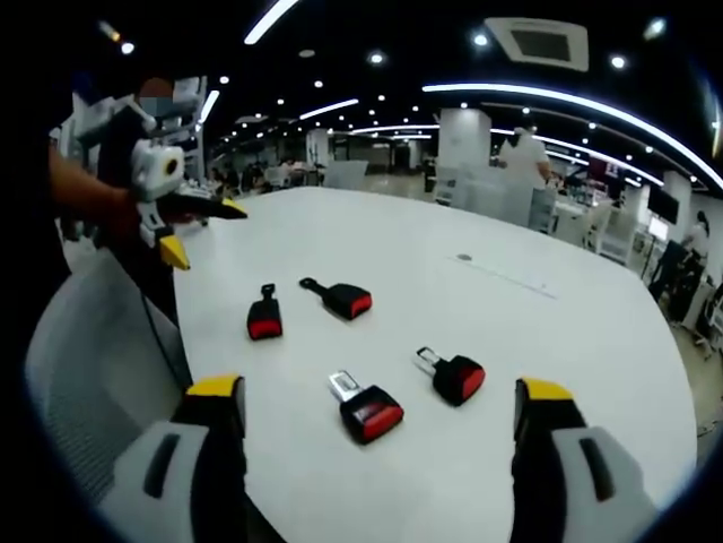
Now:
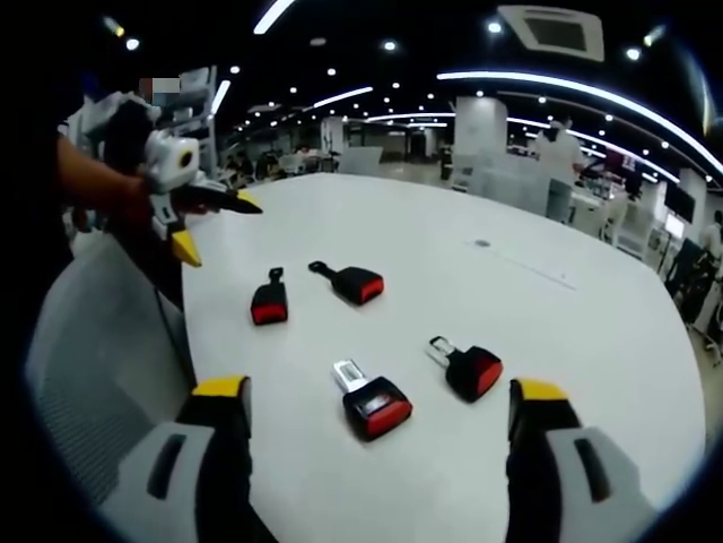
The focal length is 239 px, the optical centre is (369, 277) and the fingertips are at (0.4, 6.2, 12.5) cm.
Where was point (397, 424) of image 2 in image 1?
[390, 428]
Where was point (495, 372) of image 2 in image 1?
[478, 379]
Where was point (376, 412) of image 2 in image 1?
[371, 417]
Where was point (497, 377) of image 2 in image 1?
[480, 383]
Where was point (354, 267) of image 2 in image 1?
[343, 284]
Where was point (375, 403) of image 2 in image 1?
[370, 409]
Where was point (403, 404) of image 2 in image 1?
[395, 409]
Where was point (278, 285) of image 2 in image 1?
[271, 301]
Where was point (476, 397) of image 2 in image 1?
[461, 402]
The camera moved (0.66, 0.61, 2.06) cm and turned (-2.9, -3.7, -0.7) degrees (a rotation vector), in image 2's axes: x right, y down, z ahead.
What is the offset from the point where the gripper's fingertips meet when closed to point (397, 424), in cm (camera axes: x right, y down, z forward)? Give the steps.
Match in image 1: (390, 428)
Lens distortion: too large to triangulate
Estimated depth ≈ 18.5 cm
Right of the camera ≈ 2.5 cm
Down from the camera ≈ 13.3 cm
From the fingertips = (right, down, depth) − fingertips = (2.5, 13.3, 18.5) − (0.4, 6.2, 12.5) = (2.1, 7.1, 6.0) cm
Would the fingertips close on that exact spot? no
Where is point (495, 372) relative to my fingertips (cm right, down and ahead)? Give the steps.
Match in image 1: (478, 379)
Lens distortion: too large to triangulate
Estimated depth ≈ 20.5 cm
Right of the camera ≈ 12.8 cm
Down from the camera ≈ 9.7 cm
From the fingertips = (right, down, depth) − fingertips = (12.8, 9.7, 20.5) − (0.4, 6.2, 12.5) = (12.4, 3.5, 8.0) cm
Would the fingertips close on that exact spot? no
